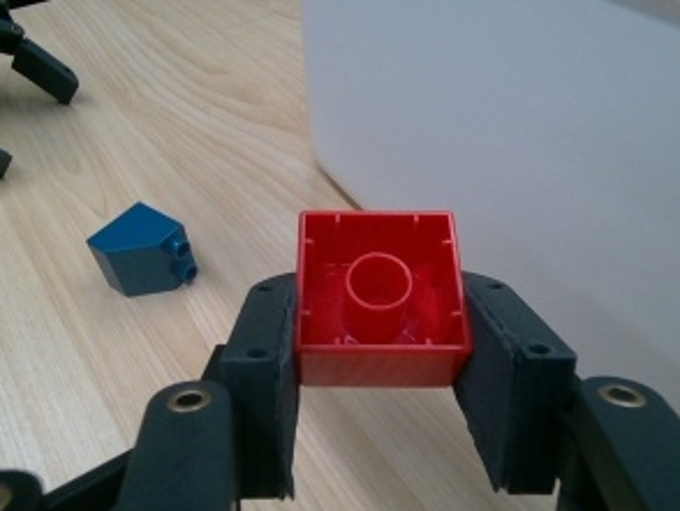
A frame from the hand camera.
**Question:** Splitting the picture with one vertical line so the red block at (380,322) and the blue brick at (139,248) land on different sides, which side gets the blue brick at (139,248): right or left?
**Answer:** left

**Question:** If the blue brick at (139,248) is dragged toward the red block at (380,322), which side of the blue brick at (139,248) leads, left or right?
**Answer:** right

